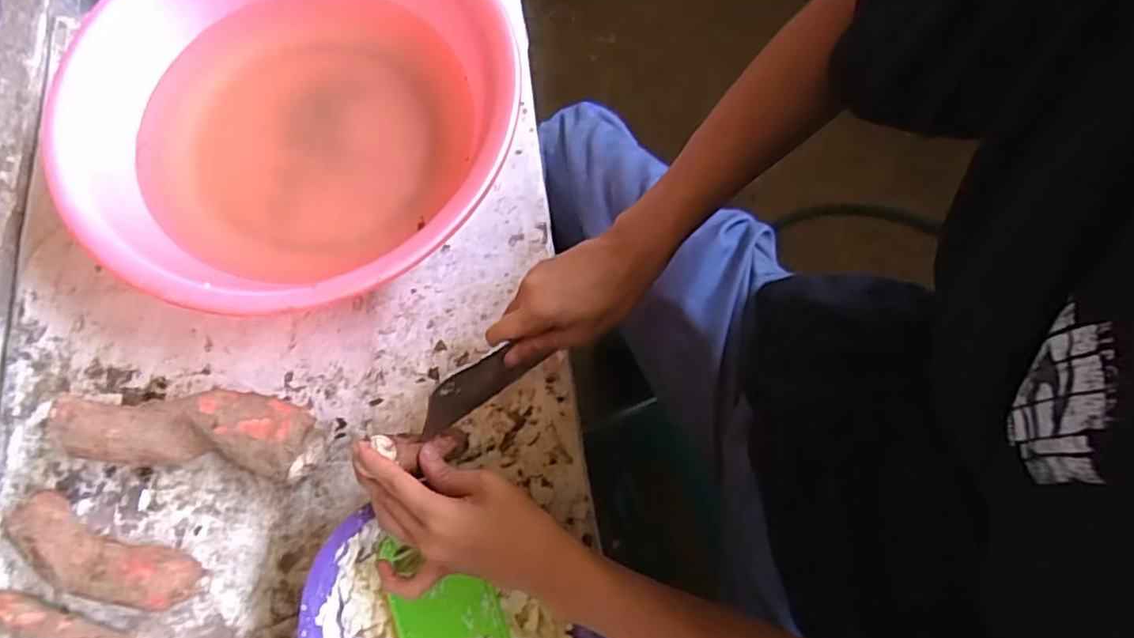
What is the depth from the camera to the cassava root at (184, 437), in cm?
53.4
